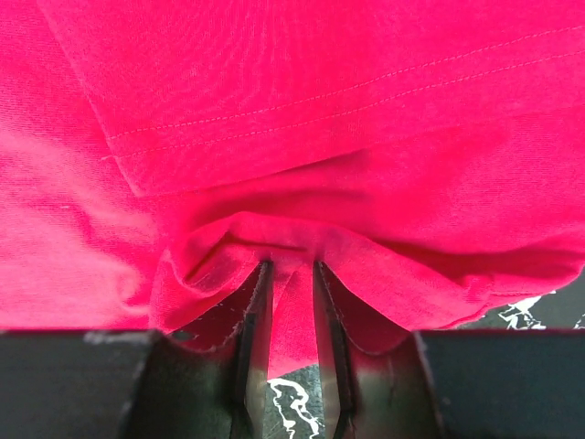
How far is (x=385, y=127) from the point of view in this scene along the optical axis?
0.416 feet

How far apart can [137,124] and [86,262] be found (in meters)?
0.066

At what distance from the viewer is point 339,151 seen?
0.427 feet

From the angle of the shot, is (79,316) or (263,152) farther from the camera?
(79,316)

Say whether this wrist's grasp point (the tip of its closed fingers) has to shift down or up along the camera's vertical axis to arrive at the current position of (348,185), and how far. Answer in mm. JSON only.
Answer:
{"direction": "up", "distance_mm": 34}

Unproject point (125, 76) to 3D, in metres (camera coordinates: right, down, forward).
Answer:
(-0.055, -0.047, 0.115)

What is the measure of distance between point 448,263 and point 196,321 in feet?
0.366

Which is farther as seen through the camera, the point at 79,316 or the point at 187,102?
the point at 79,316

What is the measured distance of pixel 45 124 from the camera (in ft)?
0.395

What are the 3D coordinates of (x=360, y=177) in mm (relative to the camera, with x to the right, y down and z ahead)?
(25, -17, 137)

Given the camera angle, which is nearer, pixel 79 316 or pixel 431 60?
pixel 431 60

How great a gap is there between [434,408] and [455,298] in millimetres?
131

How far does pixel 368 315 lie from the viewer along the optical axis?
9.0cm

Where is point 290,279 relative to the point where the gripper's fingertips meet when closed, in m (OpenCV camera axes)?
(-0.001, 0.005, 0.004)

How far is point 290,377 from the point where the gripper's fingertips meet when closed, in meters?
0.076

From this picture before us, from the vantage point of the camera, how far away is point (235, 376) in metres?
0.072

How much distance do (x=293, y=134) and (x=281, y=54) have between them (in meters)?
0.026

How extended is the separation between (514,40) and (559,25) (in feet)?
0.041

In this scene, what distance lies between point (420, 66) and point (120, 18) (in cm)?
9.5

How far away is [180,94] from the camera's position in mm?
119

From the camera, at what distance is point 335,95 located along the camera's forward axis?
122 mm

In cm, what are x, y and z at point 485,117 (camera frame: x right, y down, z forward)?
(6.7, -3.8, 12.6)

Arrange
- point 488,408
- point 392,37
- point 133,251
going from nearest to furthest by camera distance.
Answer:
point 488,408 → point 392,37 → point 133,251

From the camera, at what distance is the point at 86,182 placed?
0.131 m

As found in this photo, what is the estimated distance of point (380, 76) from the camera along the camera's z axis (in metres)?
0.119

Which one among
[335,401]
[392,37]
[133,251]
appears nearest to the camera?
[335,401]

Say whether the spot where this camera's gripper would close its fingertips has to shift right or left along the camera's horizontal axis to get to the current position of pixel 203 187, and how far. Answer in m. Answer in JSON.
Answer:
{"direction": "left", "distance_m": 0.033}
